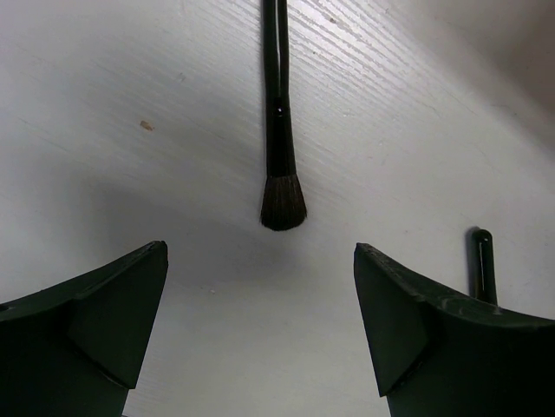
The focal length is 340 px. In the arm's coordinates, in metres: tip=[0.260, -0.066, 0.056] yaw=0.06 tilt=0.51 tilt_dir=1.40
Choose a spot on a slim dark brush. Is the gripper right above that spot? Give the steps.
Slim dark brush: at (284, 208)
Going straight down, the gripper lands at: (252, 211)
Gap right in the picture ~ 0.016 m
Gap up in the picture ~ 0.004 m
Picture right, in the arm's axes = (cos(yaw), sin(yaw)) = (cos(0.06), sin(0.06)) = (0.998, 0.060)
Picture up, in the arm's axes = (-sin(yaw), cos(yaw)) = (-0.060, 0.998)
Move = gap right * picture right + gap up * picture up = 0.016 * (0.998, 0.060) + 0.004 * (-0.060, 0.998) = (0.016, 0.005) m
Goal = tip + move = (0.260, -0.066) + (0.016, 0.005) = (0.276, -0.061) m
Distance to move = sqrt(0.016**2 + 0.005**2) = 0.017 m
Lined up (within 0.02 m)? 0.017 < 0.02, so yes
